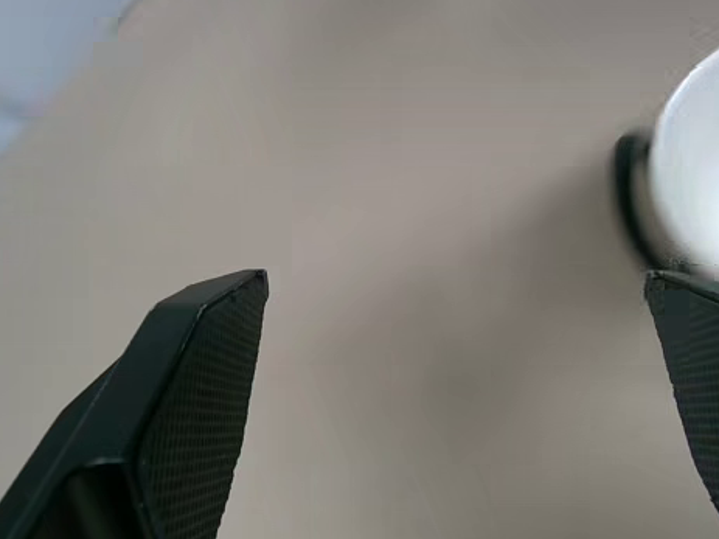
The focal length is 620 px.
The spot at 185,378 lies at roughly 7 cm from the camera.
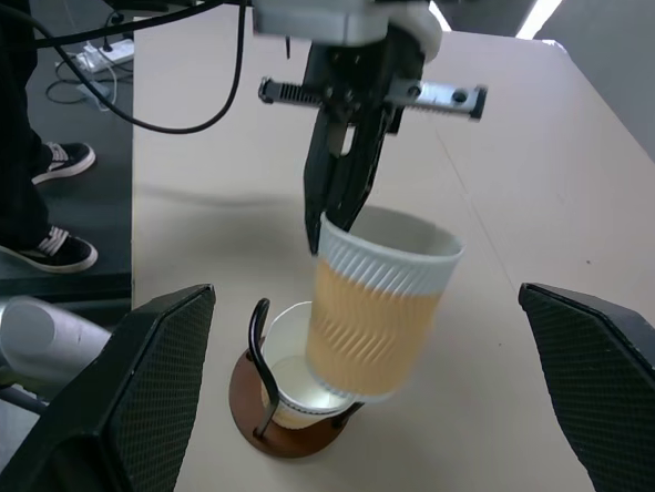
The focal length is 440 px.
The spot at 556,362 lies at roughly 9 cm from the camera.
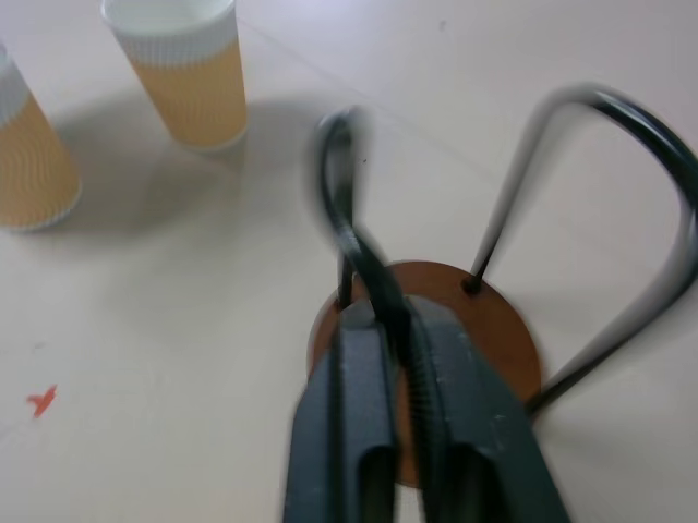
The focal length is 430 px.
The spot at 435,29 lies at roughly 38 cm from the camera.
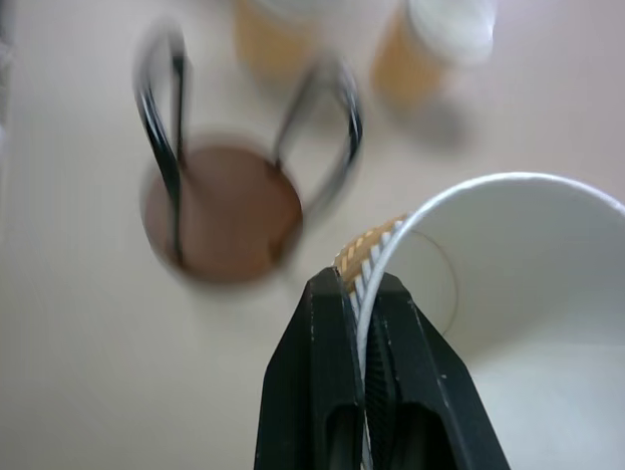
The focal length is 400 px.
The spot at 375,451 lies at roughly 6 cm from the camera.
